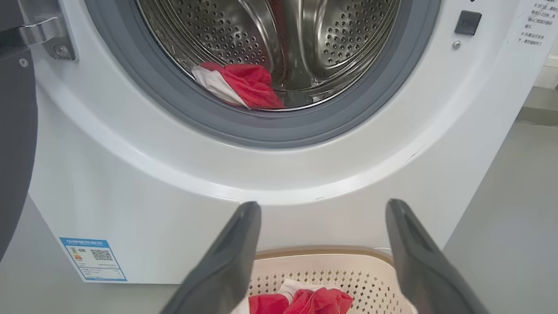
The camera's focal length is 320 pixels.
am i right that the spot at pixel (546, 108) is further from camera than the spot at pixel (342, 157)
yep

How far away does the spot at pixel (290, 215) sit from the point where this was shot? Measure in m.
0.426

Is the spot at pixel (506, 47) more than 0.7 m from where the picture was taken?
nope

Judge whether the spot at pixel (35, 229) lies more than 0.5 m away from the camera.
yep

Depth reading at the spot at pixel (557, 244)? Measure in m.
0.621

Estimate depth: the spot at pixel (231, 166). Measure in m.
0.399

